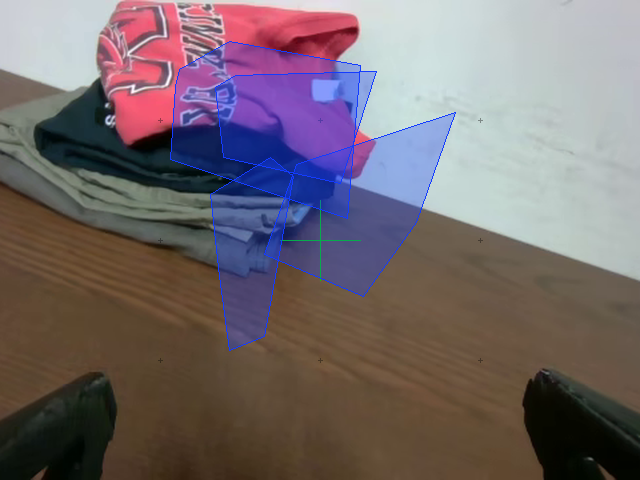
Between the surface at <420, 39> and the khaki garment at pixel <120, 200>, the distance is 0.386 m.
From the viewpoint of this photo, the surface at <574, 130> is 0.538 m away.
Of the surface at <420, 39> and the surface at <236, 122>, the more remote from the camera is the surface at <420, 39>.
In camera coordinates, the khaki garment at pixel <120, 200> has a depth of 0.380 m.
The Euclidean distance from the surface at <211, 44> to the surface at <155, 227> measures 0.184 m.
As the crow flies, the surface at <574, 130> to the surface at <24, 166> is 0.601 m.
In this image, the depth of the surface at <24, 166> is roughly 0.371 m.
